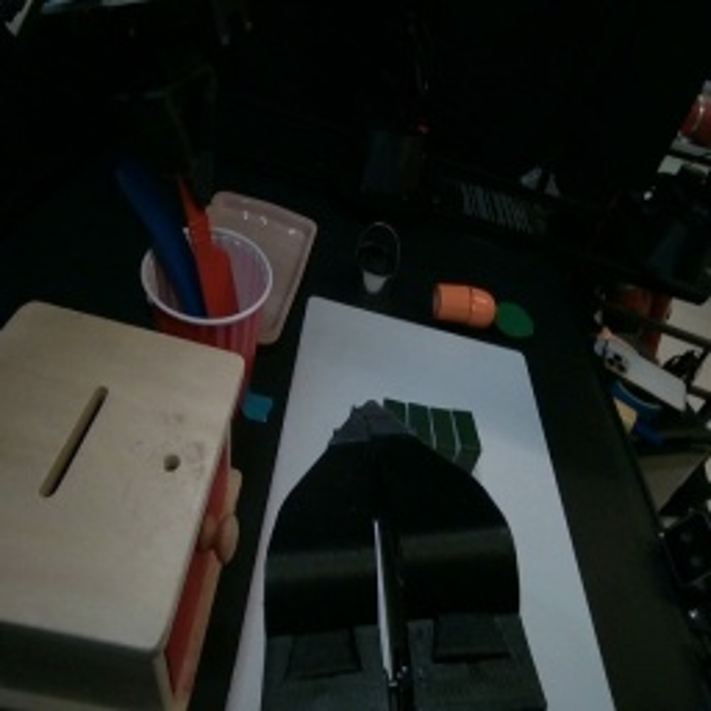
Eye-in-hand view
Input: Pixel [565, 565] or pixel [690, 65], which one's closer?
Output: pixel [565, 565]
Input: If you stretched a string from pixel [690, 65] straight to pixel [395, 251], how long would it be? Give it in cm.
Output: 64.9 centimeters
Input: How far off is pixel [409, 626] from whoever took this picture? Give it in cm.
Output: 8.3 centimeters
